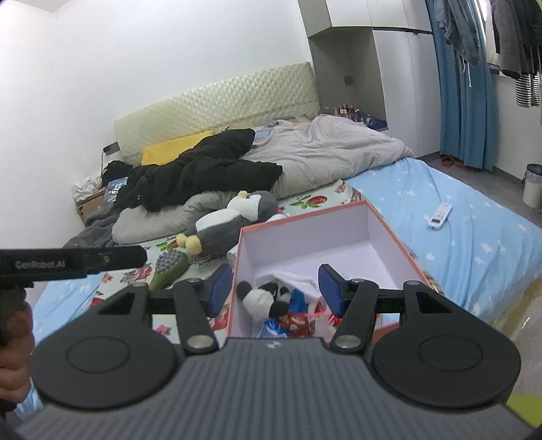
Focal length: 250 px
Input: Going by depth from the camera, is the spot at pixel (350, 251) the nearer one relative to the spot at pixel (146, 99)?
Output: Yes.
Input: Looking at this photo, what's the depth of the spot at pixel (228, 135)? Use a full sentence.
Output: Relative to the camera, the spot at pixel (228, 135) sits at a depth of 115.4 cm.
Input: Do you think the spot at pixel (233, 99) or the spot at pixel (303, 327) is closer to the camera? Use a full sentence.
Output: Comparing the spot at pixel (233, 99) and the spot at pixel (303, 327), the smaller distance from the camera belongs to the spot at pixel (303, 327).
